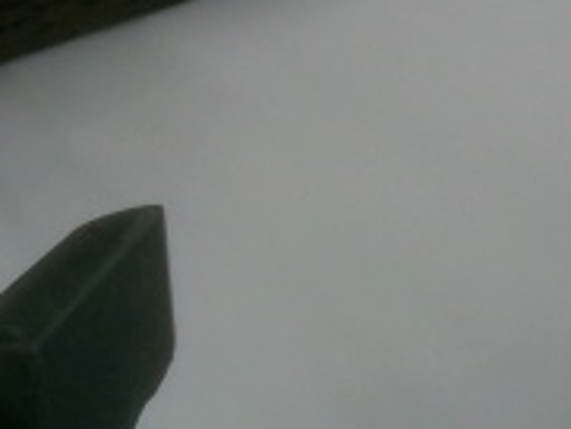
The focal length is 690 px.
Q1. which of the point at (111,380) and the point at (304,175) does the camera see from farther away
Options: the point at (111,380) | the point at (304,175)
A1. the point at (304,175)

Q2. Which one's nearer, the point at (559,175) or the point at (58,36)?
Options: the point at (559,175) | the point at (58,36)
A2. the point at (559,175)

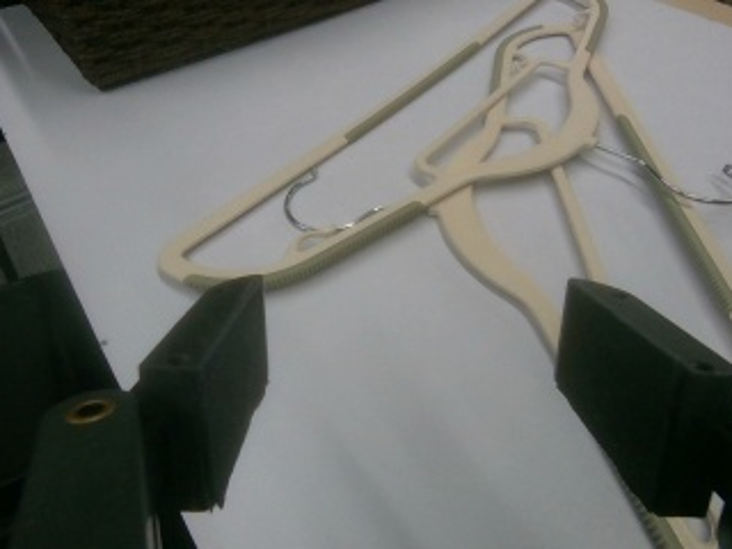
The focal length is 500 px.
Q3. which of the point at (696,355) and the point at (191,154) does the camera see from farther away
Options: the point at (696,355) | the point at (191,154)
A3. the point at (191,154)

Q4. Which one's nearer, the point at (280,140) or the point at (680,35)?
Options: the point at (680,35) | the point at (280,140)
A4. the point at (280,140)

